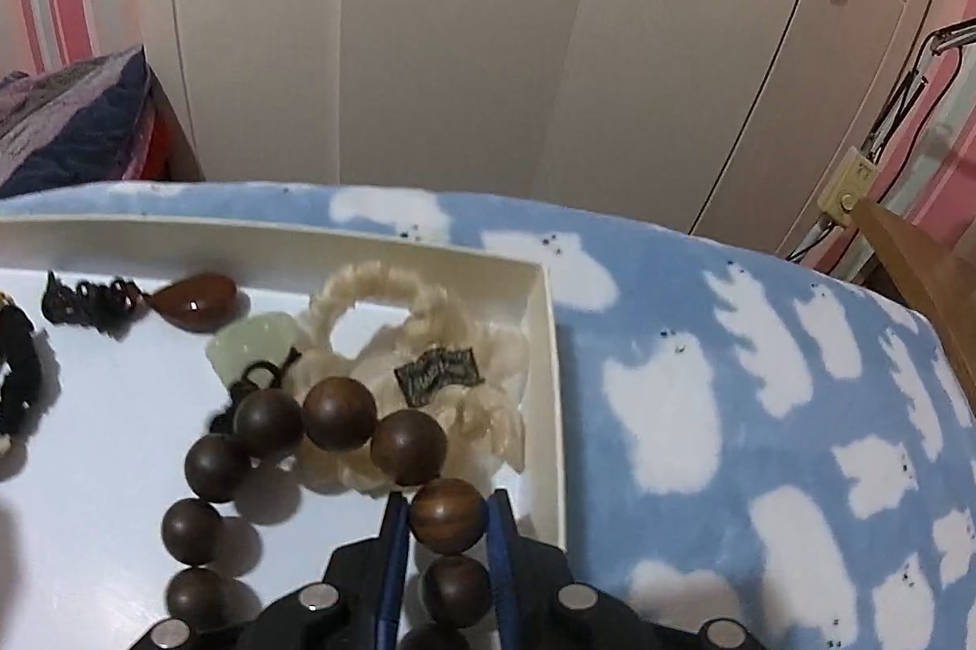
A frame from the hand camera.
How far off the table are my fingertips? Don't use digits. Two centimetres.
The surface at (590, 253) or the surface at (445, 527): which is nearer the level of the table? The surface at (590, 253).
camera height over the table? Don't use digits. Fifteen centimetres.
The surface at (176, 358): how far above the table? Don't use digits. Zero centimetres.
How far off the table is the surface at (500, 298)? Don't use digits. Two centimetres.
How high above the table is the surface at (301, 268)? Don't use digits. Two centimetres.
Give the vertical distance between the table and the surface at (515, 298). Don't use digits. Two centimetres.
